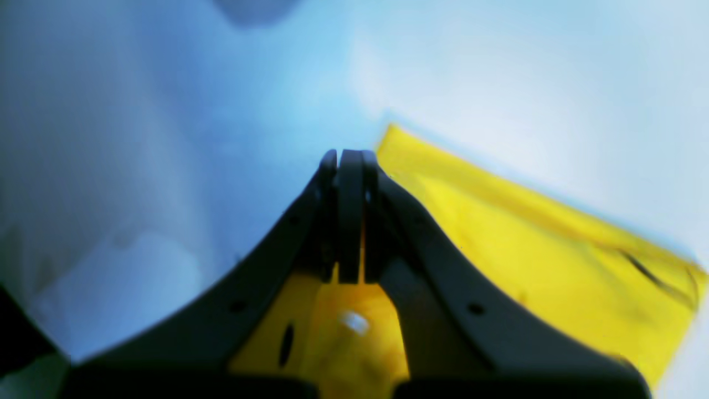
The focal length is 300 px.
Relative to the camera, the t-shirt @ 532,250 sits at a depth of 19.0cm.
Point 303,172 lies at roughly 21.9cm from the camera.
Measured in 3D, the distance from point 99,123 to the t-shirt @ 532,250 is 35.1cm.
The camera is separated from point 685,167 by 17.2cm.
